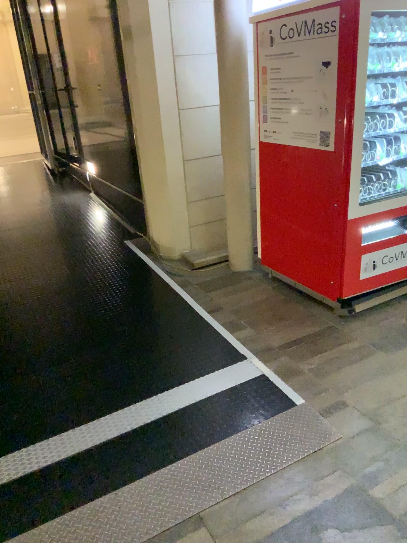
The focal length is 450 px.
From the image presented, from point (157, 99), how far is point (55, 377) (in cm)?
227

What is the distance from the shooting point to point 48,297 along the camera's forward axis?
3223 millimetres

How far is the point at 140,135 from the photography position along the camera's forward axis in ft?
12.4

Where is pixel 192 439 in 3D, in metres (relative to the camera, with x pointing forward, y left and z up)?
(2.01, 0.04, -0.78)

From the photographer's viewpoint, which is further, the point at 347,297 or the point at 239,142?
the point at 239,142

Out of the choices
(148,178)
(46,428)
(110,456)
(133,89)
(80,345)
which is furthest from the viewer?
(148,178)

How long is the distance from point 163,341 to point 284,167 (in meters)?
1.43

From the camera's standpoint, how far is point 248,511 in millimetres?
1683

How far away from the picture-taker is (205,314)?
9.86ft

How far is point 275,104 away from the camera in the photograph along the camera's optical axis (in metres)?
2.97

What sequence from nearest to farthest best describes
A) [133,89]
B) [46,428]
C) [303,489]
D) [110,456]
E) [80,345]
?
[303,489] → [110,456] → [46,428] → [80,345] → [133,89]

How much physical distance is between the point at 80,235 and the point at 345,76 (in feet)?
9.02

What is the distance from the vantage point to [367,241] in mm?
2844

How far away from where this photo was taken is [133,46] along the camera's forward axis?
348 cm

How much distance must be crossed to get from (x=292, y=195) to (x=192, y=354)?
129 centimetres

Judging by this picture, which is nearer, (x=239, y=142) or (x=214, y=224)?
(x=239, y=142)

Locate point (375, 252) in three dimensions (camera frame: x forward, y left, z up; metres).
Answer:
(2.89, -1.11, 0.08)

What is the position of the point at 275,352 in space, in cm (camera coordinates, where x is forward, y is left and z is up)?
(262, -43, -50)

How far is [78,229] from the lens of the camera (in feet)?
14.3

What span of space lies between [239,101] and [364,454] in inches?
95.1

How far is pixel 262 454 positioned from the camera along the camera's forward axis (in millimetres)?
1914

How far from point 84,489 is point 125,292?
1623mm

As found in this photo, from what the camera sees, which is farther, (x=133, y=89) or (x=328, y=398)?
(x=133, y=89)
